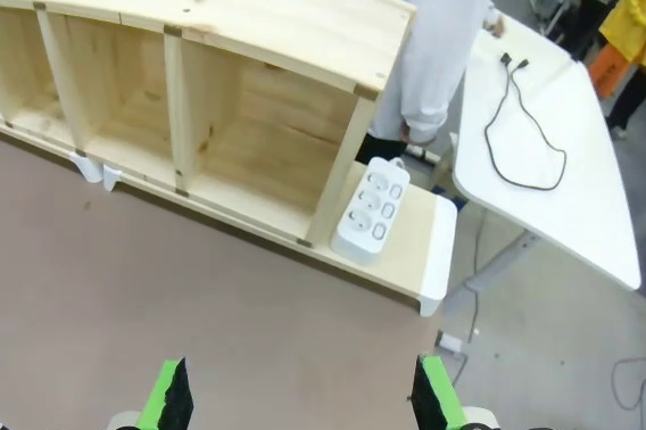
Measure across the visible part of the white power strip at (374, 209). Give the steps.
Real size ≈ 7.0 cm
Opposite edges: (351, 198), (394, 219)
Size in pixels = √((394 − 351)² + (219 − 198)²) = 48 px
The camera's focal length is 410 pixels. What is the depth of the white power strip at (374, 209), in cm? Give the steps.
Distance = focal length × real size ÷ size in pixels = 410 × 7.0 ÷ 48 = 59.8 cm
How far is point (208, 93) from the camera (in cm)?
49.1
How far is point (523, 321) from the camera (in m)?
1.734
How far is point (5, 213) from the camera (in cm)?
57.0
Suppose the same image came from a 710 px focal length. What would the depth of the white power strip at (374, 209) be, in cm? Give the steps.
Distance = focal length × real size ÷ size in pixels = 710 × 7.0 ÷ 48 = 103.5 cm
